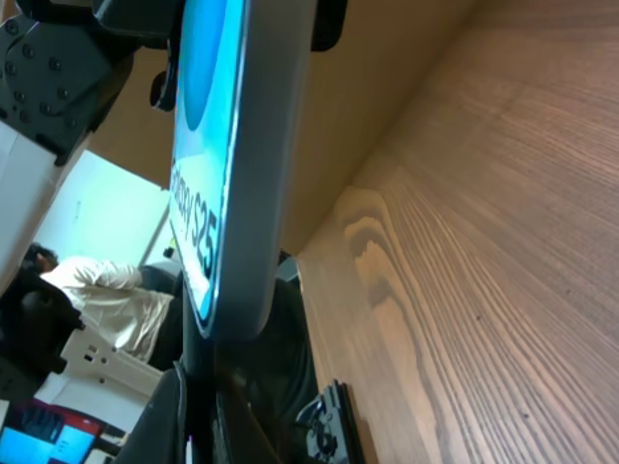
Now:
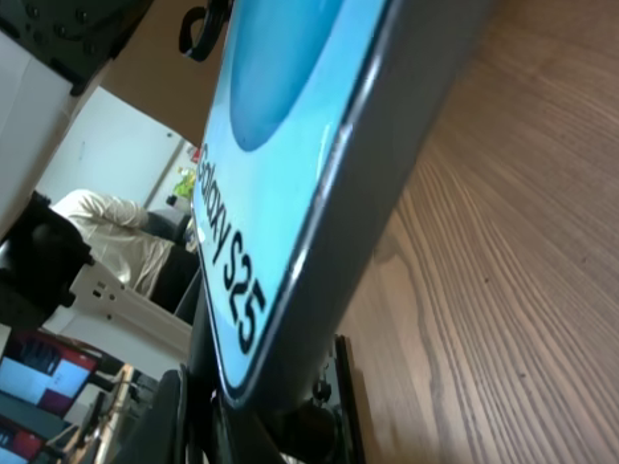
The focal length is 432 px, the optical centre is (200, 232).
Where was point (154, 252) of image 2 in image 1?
[152, 310]
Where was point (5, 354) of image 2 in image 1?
[6, 424]
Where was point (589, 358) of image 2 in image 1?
[587, 394]
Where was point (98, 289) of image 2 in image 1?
[90, 353]
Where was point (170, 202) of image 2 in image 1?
[167, 254]
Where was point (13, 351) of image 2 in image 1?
[14, 420]
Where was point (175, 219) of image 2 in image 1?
[173, 270]
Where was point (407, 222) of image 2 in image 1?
[397, 263]
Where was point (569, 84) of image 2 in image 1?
[530, 122]
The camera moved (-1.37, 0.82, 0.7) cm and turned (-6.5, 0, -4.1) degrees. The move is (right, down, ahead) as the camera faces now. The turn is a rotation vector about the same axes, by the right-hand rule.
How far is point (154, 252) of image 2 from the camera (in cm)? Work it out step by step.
In image 1: (152, 310)
Lens distortion: small
Without the rotation = (152, 310) rotated by (6.5, 0, 4.1) degrees = (149, 257)
Parallax in x = 149 − 154 = -5 px, too small to triangulate
Estimated depth ≈ 201.6 cm
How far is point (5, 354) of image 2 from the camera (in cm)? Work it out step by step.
In image 1: (6, 424)
Lens distortion: small
Without the rotation = (6, 424) rotated by (6.5, 0, 4.1) degrees = (3, 354)
Parallax in x = 3 − 5 = -2 px, too small to triangulate
Estimated depth ≈ 164.4 cm
